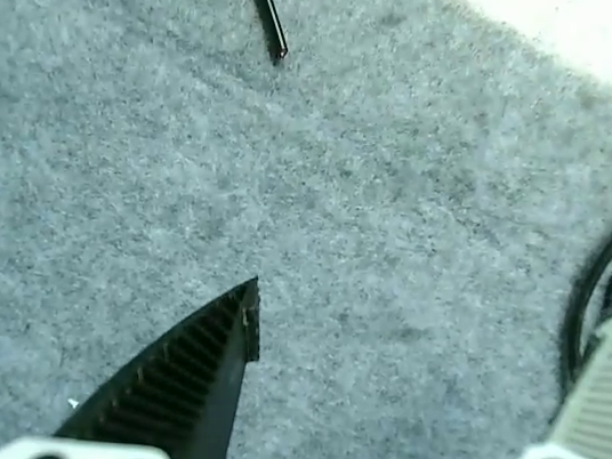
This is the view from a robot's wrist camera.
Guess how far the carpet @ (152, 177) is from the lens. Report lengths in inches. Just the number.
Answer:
5.7
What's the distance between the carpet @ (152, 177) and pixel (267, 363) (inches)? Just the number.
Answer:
2.5
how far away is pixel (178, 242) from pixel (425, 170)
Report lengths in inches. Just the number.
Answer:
2.9
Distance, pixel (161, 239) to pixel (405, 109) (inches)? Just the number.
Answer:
3.2
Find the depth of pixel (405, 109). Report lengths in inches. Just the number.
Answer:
6.0
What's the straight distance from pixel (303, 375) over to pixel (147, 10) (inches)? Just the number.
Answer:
4.5
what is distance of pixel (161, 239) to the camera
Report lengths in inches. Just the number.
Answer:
5.8
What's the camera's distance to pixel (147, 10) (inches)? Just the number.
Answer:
5.7
